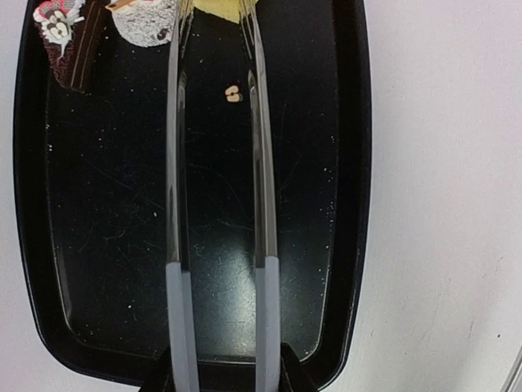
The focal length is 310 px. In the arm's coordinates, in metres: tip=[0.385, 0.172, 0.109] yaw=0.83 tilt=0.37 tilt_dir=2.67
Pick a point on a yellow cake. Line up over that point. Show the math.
Yellow cake: pixel (220, 3)
Going straight down, the gripper lands at: (245, 263)
Offset right in the picture: about -0.013 m
Offset up in the picture: about 0.176 m
Picture right, in the arm's axes = (cos(yaw), sin(yaw)) = (cos(0.83), sin(0.83)) = (0.675, 0.738)
Picture up, in the arm's axes = (-sin(yaw), cos(yaw)) = (-0.738, 0.675)
Move = offset right * picture right + offset up * picture up = -0.013 * (0.675, 0.738) + 0.176 * (-0.738, 0.675) = (-0.139, 0.109) m
Target = tip + move = (0.385, 0.172) + (-0.139, 0.109) = (0.246, 0.281) m
Length of the move = sqrt((-0.139)^2 + 0.109^2) = 0.177 m
Lined up before moving (within 0.02 m)? 0.177 >= 0.02, so no
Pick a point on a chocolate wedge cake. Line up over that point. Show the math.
Chocolate wedge cake: pixel (71, 20)
Going straight down, the gripper lands at: (245, 263)
Offset right in the picture: about -0.108 m
Offset up in the picture: about 0.165 m
Picture right, in the arm's axes = (cos(yaw), sin(yaw)) = (cos(0.83), sin(0.83)) = (0.675, 0.738)
Picture up, in the arm's axes = (-sin(yaw), cos(yaw)) = (-0.738, 0.675)
Move = offset right * picture right + offset up * picture up = -0.108 * (0.675, 0.738) + 0.165 * (-0.738, 0.675) = (-0.195, 0.032) m
Target = tip + move = (0.385, 0.172) + (-0.195, 0.032) = (0.190, 0.204) m
Length of the move = sqrt((-0.195)^2 + 0.032^2) = 0.198 m
Lined up before moving (within 0.02 m)? 0.198 >= 0.02, so no
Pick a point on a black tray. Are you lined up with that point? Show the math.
Black tray: pixel (91, 149)
Going straight down, the gripper lands at: (245, 263)
Offset right in the picture: about -0.110 m
Offset up in the picture: about 0.080 m
Picture right, in the arm's axes = (cos(yaw), sin(yaw)) = (cos(0.83), sin(0.83)) = (0.675, 0.738)
Picture up, in the arm's axes = (-sin(yaw), cos(yaw)) = (-0.738, 0.675)
Move = offset right * picture right + offset up * picture up = -0.110 * (0.675, 0.738) + 0.080 * (-0.738, 0.675) = (-0.133, -0.027) m
Target = tip + move = (0.385, 0.172) + (-0.133, -0.027) = (0.252, 0.145) m
Length of the move = sqrt((-0.133)^2 + (-0.027)^2) = 0.136 m
Lined up (within 0.02 m)? 0.136 >= 0.02, so no
